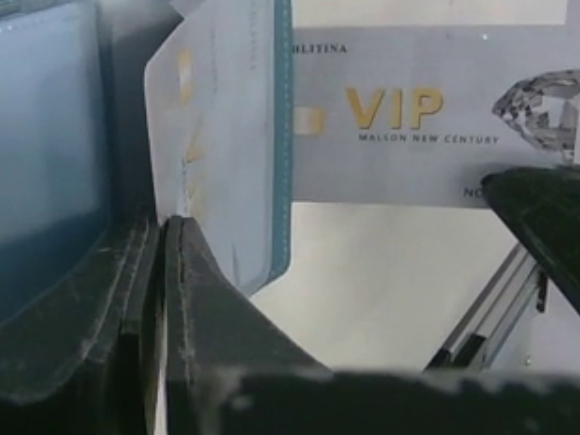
| viewer distance to the spot at pixel (x=186, y=254) | 5 in |
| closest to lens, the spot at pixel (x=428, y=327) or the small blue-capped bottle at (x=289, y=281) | Small blue-capped bottle not found |
| estimated depth of the spot at pixel (x=537, y=195) | 8 in |
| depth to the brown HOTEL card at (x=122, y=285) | Brown HOTEL card not found |
| pale credit card (x, y) | (x=196, y=109) |
